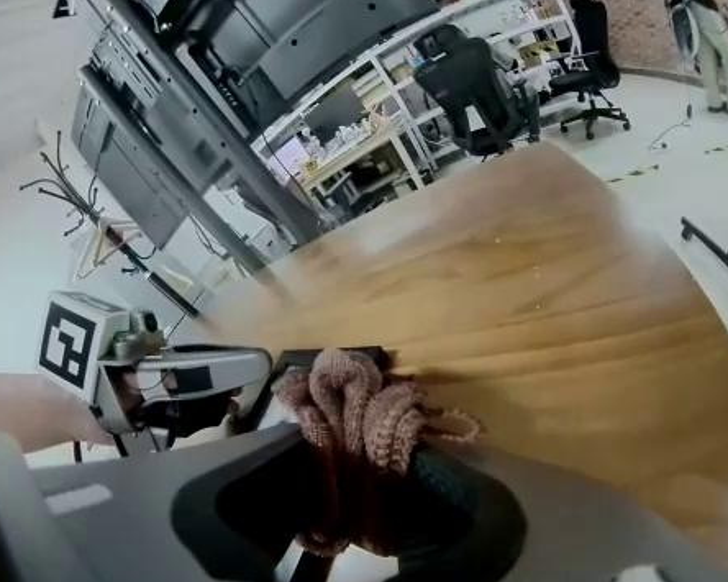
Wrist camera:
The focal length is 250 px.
> How much further away from here is the point at (468, 325) than the point at (512, 350)? Roughly is fine.
1 in
> quick q: the point at (176, 172) farther from cam than the bunched pinkish-brown cloth @ (358, 413)? (Y/N)
Y
> Is the distance from the camera to the point at (359, 238) smaller than the distance from the camera to the point at (159, 397)? (Y/N)
N
> which is nearer, the point at (225, 369) or the point at (289, 92)
The point at (225, 369)
> For the log: distance between the bunched pinkish-brown cloth @ (358, 413) and the point at (159, 397)? Roughly is fine.
7 in
